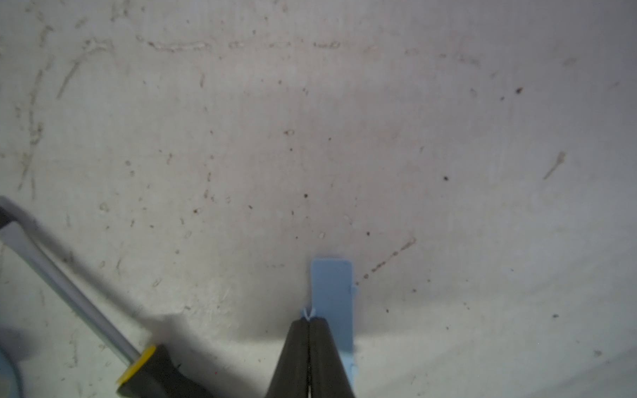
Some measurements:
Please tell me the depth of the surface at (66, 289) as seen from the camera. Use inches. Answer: 3.5 inches
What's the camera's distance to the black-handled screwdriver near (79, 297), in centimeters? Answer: 9.0 centimeters
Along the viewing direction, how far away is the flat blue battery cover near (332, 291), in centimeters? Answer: 9.9 centimeters
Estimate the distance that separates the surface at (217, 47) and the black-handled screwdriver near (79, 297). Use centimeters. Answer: 10.6 centimeters
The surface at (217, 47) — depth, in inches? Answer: 3.2 inches
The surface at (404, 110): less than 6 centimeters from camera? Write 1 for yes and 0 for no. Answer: 0
